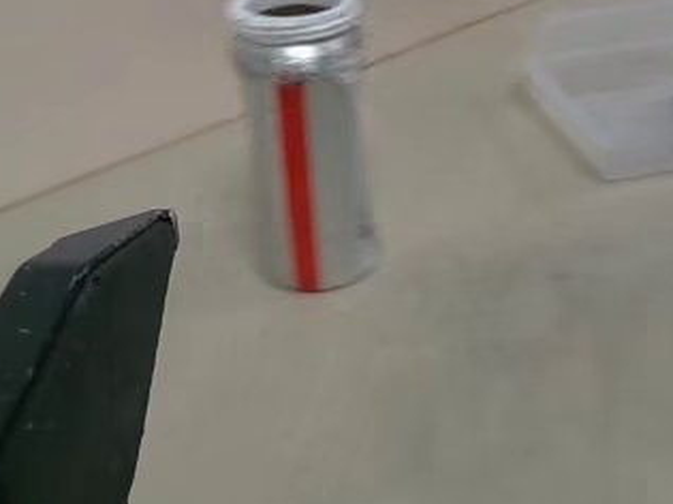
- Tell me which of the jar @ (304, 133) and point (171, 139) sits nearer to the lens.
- the jar @ (304, 133)
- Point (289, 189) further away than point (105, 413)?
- yes
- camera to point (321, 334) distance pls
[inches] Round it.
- around 11 inches
